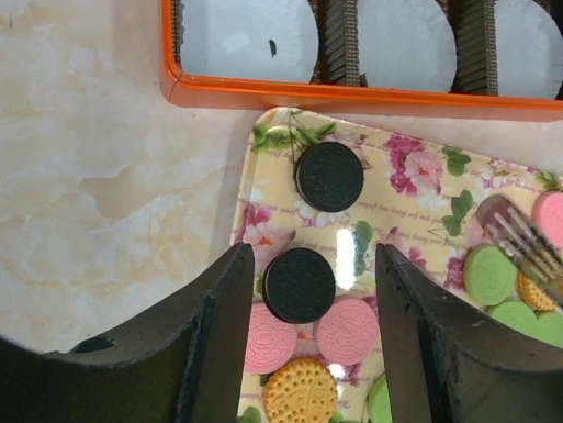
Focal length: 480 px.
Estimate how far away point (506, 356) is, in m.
0.064
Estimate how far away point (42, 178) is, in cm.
26.4
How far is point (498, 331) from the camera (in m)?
0.081
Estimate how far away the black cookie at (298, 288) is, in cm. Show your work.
Actual size ≈ 4.6 cm
Opposite edges: (298, 247), (298, 323)
Size in the image = 323 - 247 = 76 px
Distance = focal length * actual size / size in the image = 480 * 4.6 / 76 = 29.1 cm
